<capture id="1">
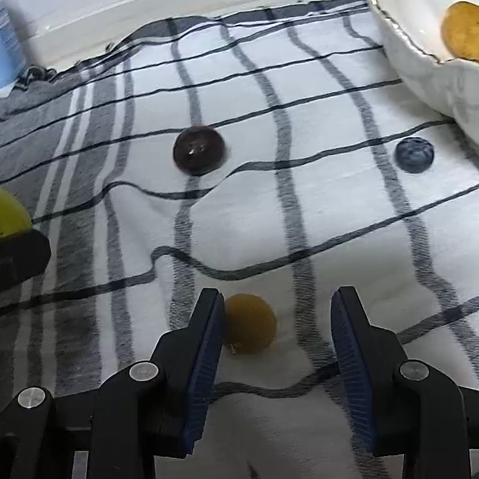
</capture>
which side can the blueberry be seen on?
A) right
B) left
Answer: A
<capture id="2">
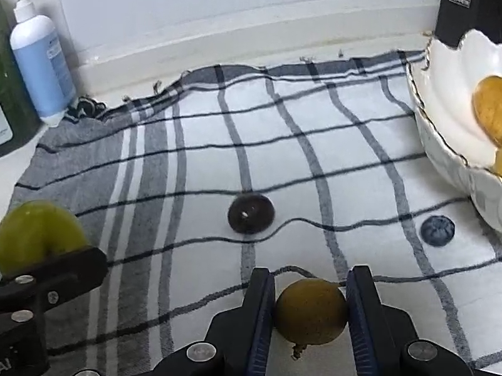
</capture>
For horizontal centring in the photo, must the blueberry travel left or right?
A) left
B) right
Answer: A
